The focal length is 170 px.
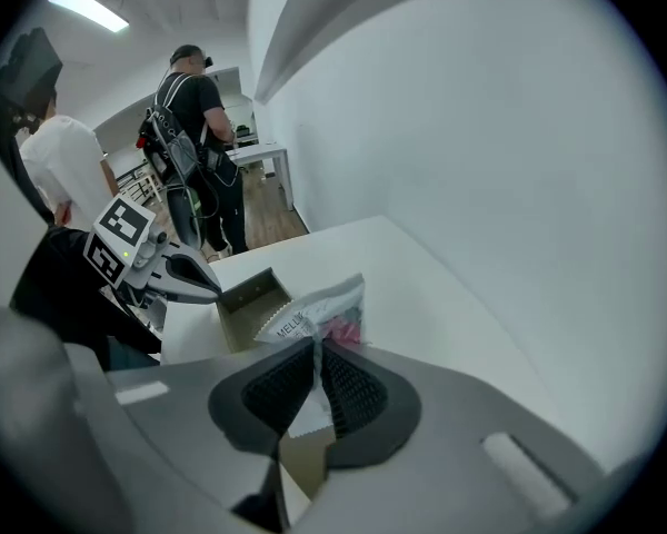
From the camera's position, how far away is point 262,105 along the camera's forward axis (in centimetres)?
188.3

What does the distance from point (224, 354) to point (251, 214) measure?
2.16 m

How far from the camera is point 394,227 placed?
0.45m

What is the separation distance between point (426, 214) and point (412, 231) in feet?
0.22

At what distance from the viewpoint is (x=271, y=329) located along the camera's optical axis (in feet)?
0.38

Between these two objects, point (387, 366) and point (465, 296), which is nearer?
point (387, 366)

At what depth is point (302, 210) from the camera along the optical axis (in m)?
1.57

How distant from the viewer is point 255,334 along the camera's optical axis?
0.25m

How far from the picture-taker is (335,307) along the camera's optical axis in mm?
114

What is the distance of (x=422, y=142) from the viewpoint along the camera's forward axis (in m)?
0.28

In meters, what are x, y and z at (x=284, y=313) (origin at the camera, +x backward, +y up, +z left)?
(-0.119, -0.034, 0.036)

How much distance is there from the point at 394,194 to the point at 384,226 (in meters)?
0.09

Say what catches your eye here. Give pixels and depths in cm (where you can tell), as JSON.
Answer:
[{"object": "white desk", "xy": [262, 151], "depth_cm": 144.6}, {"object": "bright ceiling strip light", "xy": [88, 7]}, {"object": "white packet", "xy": [326, 308], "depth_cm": 11.4}]

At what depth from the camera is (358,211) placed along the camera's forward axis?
642 millimetres

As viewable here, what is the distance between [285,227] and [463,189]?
67.76 inches

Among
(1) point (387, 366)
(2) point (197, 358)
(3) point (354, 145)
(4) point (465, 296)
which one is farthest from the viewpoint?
(3) point (354, 145)

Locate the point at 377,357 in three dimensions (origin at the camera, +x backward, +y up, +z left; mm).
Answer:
(-82, -47, -23)

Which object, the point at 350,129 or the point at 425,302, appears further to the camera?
the point at 350,129
